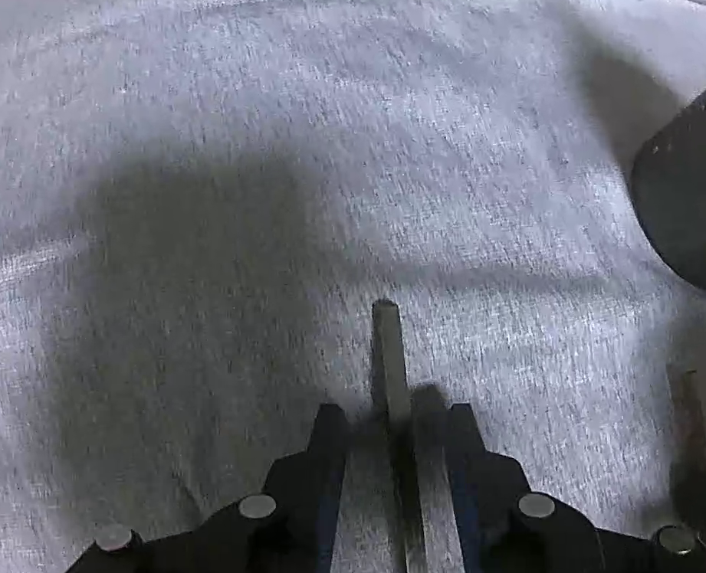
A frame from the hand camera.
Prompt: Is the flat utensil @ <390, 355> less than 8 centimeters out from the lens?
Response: No.

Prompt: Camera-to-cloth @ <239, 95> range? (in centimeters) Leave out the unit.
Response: 14.9

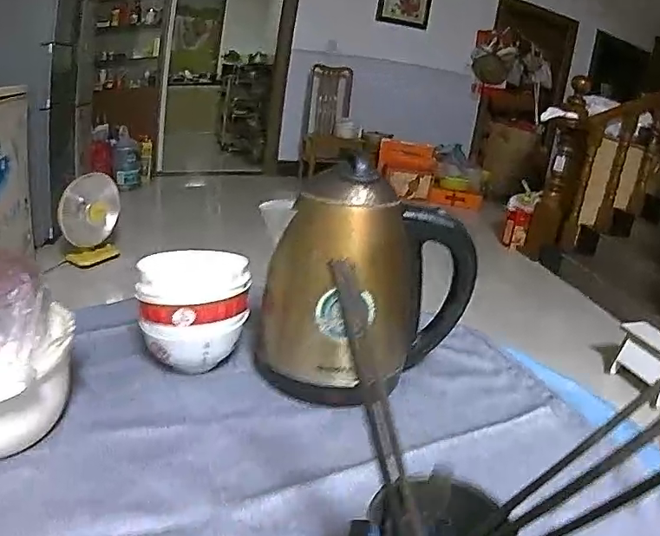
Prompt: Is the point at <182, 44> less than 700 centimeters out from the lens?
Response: Yes.

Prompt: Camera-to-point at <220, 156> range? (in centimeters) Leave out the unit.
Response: 492.0

